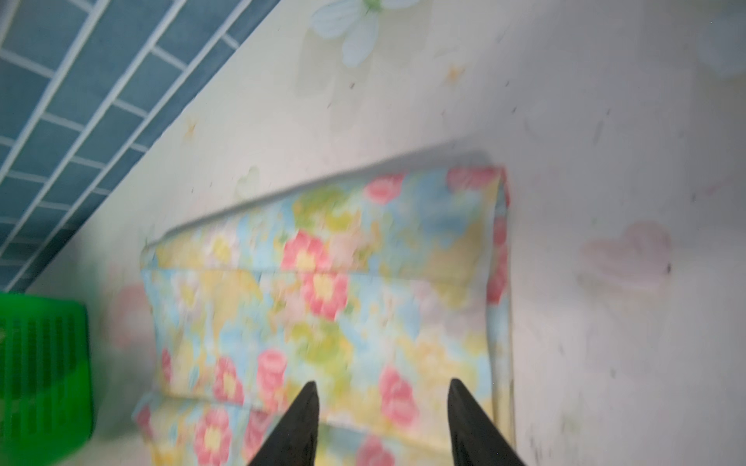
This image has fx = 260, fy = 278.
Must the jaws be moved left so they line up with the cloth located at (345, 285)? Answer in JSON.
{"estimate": true}
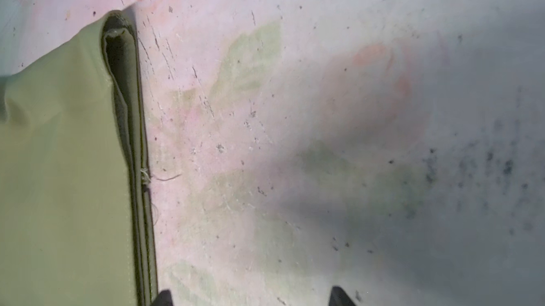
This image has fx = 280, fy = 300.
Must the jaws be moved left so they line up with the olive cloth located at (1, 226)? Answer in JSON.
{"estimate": true}
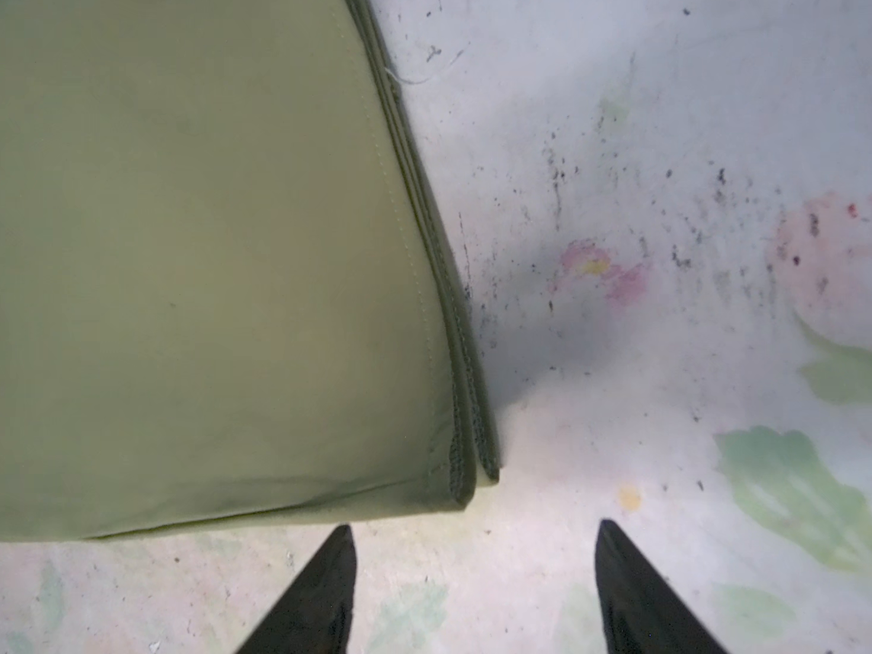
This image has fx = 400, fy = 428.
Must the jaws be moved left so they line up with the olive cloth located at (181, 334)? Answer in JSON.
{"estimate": true}
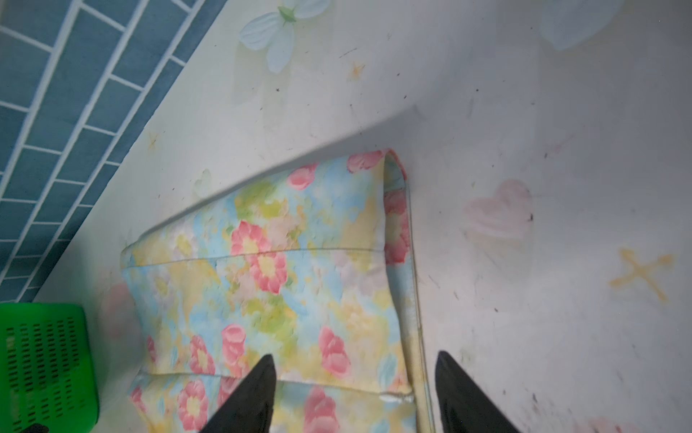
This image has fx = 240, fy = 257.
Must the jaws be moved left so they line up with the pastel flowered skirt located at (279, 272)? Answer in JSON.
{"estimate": true}
